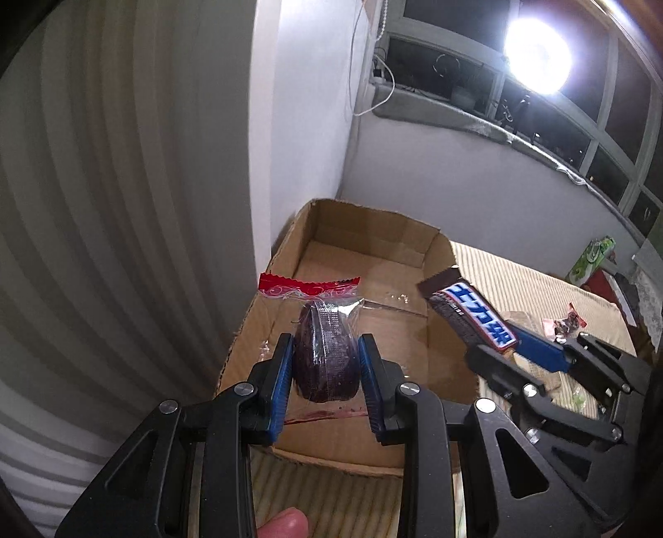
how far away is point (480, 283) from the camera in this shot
31.1 cm
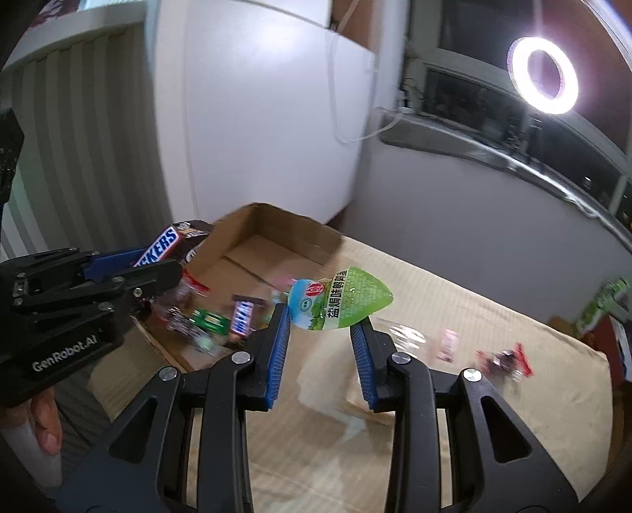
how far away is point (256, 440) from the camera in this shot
16.4 cm
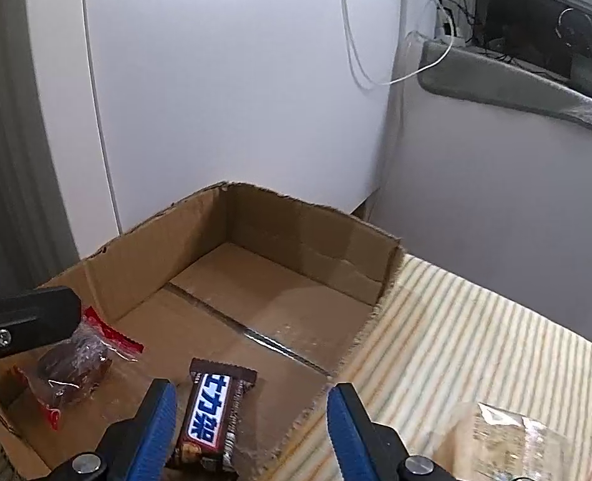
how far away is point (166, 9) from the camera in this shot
21.5 cm
